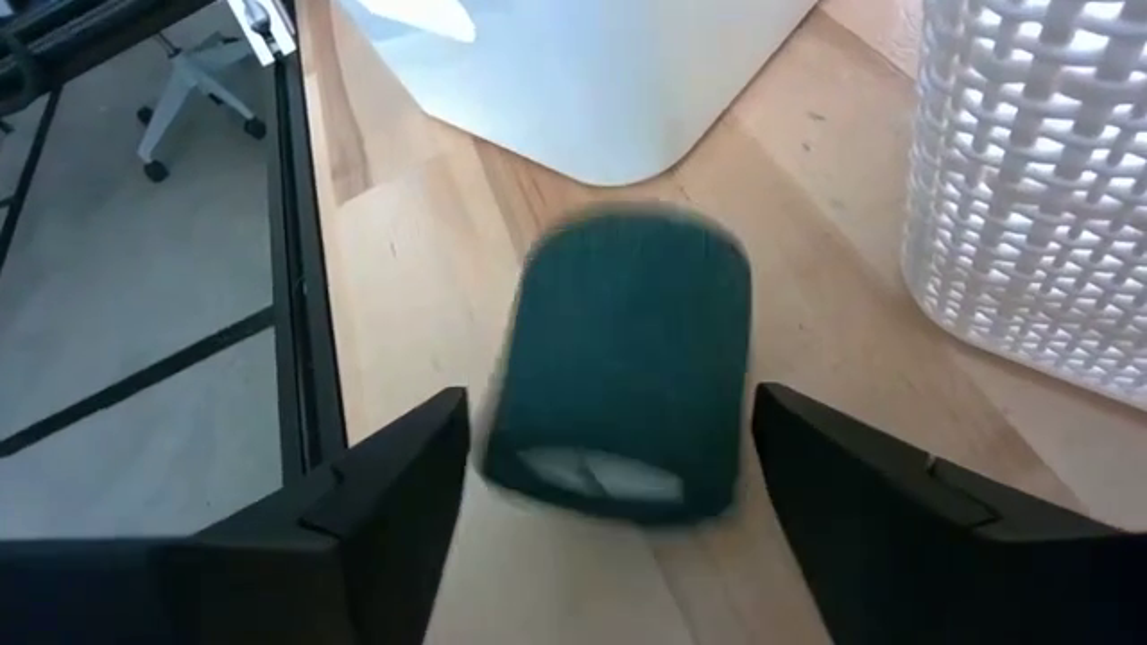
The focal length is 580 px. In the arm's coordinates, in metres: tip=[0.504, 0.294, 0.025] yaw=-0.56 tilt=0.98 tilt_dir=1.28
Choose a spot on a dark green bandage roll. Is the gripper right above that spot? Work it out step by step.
Dark green bandage roll: at (617, 366)
Where the gripper would land: (622, 420)
Error right in the picture ≈ 0.003 m
Error up in the picture ≈ 0.006 m
Picture right, in the arm's axes = (cos(yaw), sin(yaw)) = (cos(-0.56), sin(-0.56)) = (0.847, -0.531)
Picture up, in the arm's axes = (-sin(yaw), cos(yaw)) = (0.531, 0.847)
Move = error right · picture right + error up · picture up = 0.003 · (0.847, -0.531) + 0.006 · (0.531, 0.847) = (0.006, 0.003) m
Goal = tip + move = (0.504, 0.294) + (0.006, 0.003) = (0.510, 0.297) m
Distance to move = √(0.006² + 0.003²) = 0.007 m
Lined up (within 0.02 m)? 0.007 < 0.02, so yes
